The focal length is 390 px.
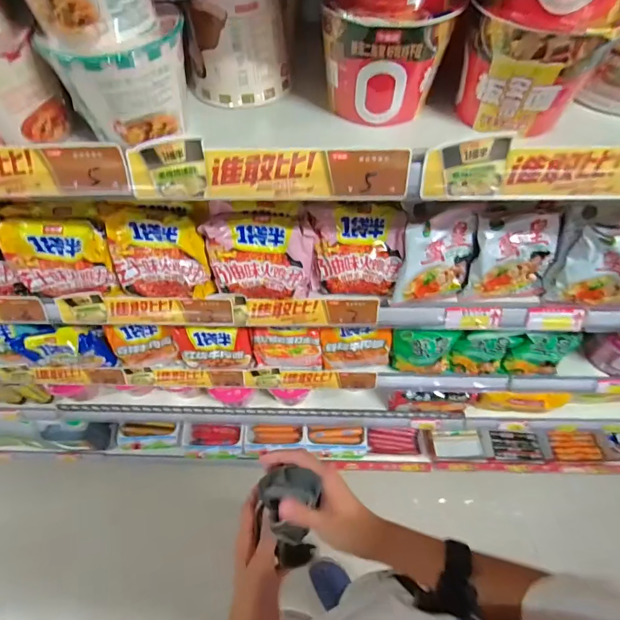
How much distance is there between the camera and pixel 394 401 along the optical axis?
110.2cm

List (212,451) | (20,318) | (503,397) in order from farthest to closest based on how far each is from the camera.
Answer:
1. (212,451)
2. (503,397)
3. (20,318)

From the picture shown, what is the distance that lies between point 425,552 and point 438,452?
1.070 m

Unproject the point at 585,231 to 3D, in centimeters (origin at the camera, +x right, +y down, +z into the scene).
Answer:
(39.0, -11.0, 57.9)

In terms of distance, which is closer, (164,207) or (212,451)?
(164,207)

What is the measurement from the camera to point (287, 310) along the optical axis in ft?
2.129

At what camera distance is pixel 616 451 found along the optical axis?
1.416 metres

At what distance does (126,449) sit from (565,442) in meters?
1.543

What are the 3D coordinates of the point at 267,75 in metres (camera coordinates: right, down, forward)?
(-0.051, -0.274, 0.466)

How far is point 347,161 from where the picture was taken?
1.370 feet

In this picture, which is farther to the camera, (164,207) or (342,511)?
(164,207)

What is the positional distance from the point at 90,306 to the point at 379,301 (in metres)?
0.482

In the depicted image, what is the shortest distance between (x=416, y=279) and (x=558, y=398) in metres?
0.718

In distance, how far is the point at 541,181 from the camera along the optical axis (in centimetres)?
42.7

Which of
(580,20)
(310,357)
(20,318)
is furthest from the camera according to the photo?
(310,357)

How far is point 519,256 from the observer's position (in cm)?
61.6

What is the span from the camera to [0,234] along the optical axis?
538 millimetres

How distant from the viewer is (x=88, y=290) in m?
0.626

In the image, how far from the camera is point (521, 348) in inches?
33.32

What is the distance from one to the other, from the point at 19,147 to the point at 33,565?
1831 mm

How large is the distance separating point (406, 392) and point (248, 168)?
2.551 ft

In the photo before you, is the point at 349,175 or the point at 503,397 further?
the point at 503,397

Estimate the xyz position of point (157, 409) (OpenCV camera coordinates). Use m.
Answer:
(-0.453, 0.294, 1.135)
